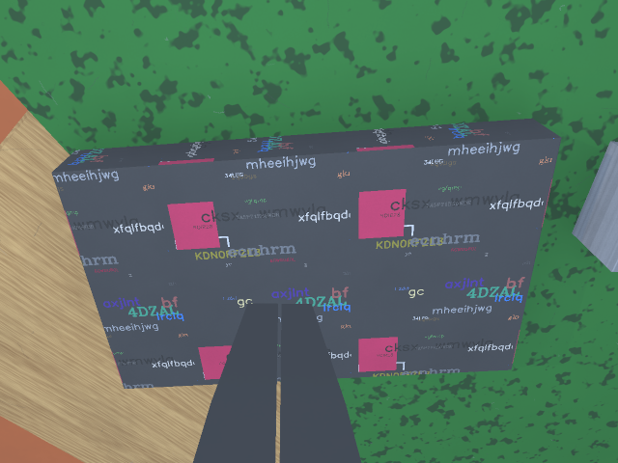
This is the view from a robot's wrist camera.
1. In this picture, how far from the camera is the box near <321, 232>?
~233 millimetres
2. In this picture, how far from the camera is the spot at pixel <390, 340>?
~269 millimetres
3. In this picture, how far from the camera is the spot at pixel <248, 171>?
~216 millimetres
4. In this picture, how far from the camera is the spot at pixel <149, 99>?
~228 millimetres
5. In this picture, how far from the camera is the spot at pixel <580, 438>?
~362 millimetres
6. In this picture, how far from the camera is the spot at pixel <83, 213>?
~223 millimetres
